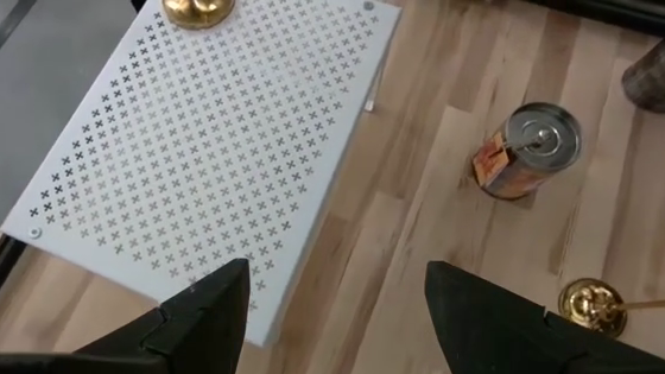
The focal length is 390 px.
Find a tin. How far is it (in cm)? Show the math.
Location: (531, 149)
Edges: (500, 126), (551, 176)
Apparent size = √((551 - 500)² + (176 - 126)²) = 71 px
Real size ≈ 7.0 cm
Depth = focal length · real size / apparent size = 390 · 7.0 / 71 = 38.5 cm
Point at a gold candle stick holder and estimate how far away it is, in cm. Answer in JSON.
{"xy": [594, 308], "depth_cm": 40.5}
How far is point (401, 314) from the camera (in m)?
0.42
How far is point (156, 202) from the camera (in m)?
0.30
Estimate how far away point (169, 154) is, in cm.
31.7
